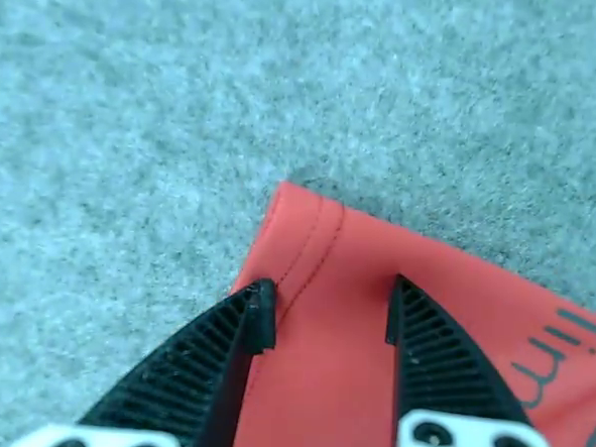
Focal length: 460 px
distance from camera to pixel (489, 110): 0.121 m
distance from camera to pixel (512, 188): 0.127 m
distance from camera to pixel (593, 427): 0.141 m
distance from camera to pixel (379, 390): 0.135 m
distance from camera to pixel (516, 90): 0.120 m
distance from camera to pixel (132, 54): 0.109 m
